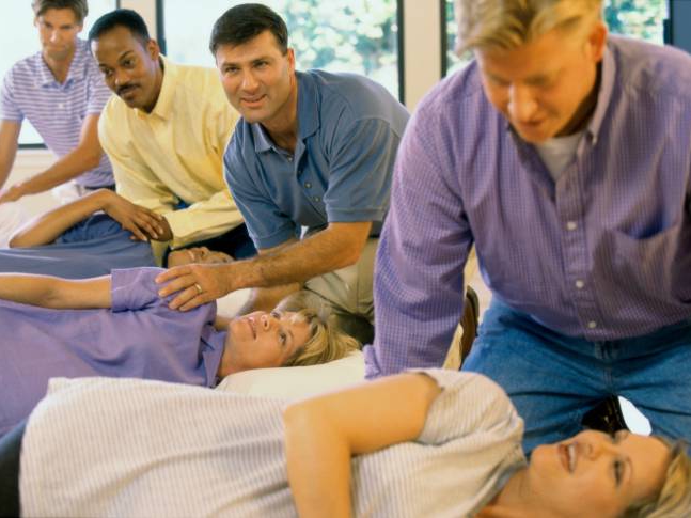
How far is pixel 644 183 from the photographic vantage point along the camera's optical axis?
1.66 meters

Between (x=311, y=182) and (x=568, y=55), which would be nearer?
(x=568, y=55)

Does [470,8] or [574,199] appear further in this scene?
[574,199]

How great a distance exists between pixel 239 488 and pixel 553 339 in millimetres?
625

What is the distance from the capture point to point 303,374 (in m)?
2.51

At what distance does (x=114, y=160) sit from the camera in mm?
3715

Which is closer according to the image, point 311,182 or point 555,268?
point 555,268

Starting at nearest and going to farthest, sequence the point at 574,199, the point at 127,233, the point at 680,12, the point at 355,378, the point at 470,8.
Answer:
the point at 470,8
the point at 574,199
the point at 355,378
the point at 127,233
the point at 680,12

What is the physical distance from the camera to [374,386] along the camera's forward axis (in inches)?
64.2

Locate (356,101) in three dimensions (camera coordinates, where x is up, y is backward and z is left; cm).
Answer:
(41, -290, -3)

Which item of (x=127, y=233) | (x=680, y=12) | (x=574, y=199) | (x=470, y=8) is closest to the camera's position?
(x=470, y=8)

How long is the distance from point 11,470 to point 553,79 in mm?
952

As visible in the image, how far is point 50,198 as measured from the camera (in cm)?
617

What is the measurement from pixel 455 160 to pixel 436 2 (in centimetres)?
452

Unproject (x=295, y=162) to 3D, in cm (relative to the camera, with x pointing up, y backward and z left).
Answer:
(25, -291, 13)

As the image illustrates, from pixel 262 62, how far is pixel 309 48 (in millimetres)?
3485

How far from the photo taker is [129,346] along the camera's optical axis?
8.16ft

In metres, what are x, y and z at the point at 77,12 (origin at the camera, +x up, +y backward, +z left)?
(0.96, -4.28, 1.04)

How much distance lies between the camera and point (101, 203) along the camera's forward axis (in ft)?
11.3

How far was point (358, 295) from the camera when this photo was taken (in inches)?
127

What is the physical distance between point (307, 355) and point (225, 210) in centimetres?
98

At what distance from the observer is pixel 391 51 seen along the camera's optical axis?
6226 millimetres

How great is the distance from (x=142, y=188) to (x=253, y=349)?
1.29 meters
